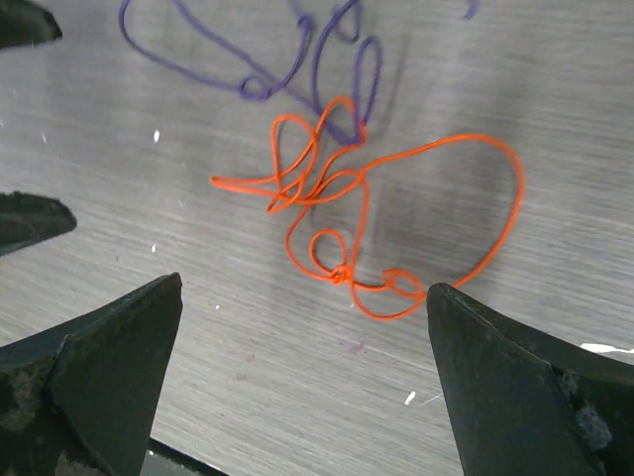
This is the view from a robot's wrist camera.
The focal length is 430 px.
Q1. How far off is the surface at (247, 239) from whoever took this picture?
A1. Around 8.7 in.

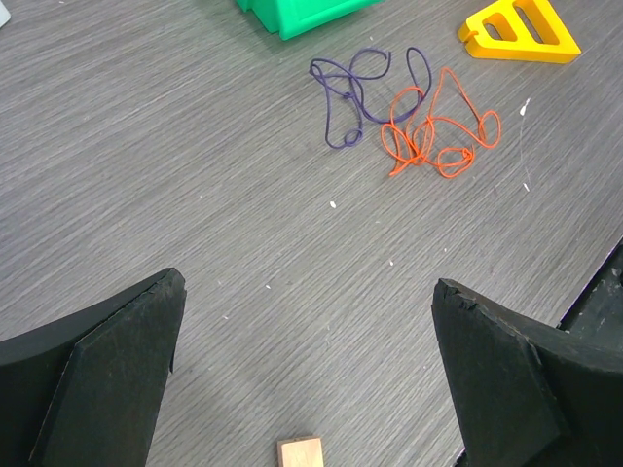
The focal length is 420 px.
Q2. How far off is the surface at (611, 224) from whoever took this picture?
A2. Around 15.2 in.

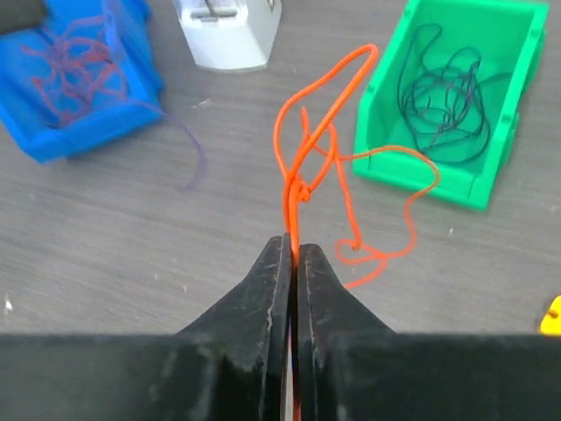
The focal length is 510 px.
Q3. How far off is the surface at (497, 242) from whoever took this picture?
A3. Around 16.6 in.

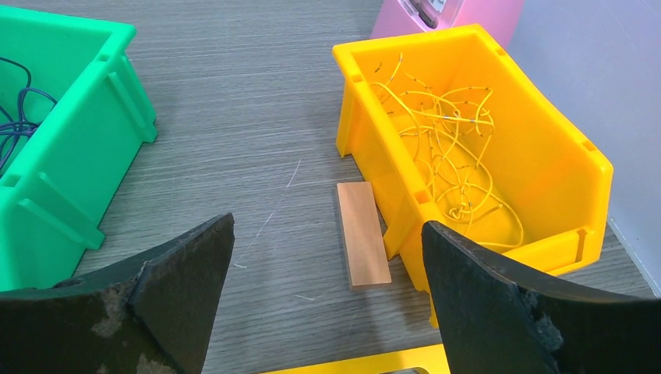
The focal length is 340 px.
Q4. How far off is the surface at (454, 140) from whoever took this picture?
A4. Around 11.1 in.

